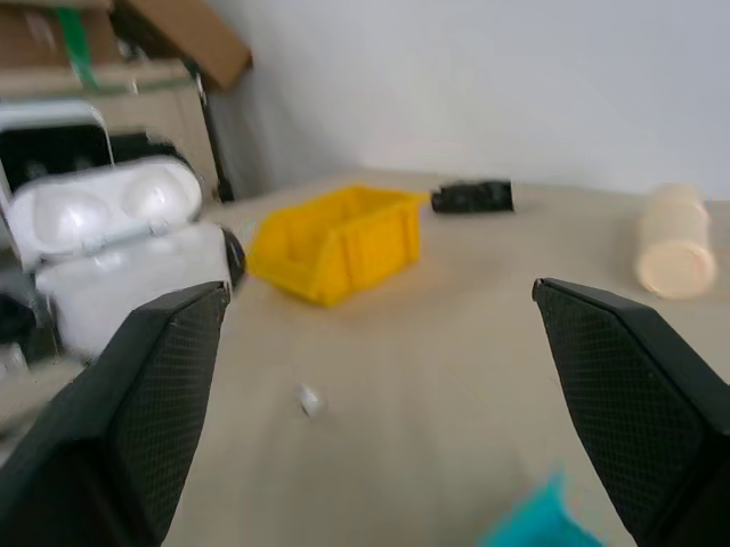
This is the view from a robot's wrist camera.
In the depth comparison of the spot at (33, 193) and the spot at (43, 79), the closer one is the spot at (33, 193).
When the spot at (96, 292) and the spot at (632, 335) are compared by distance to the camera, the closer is the spot at (632, 335).
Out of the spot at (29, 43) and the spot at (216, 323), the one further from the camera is the spot at (29, 43).
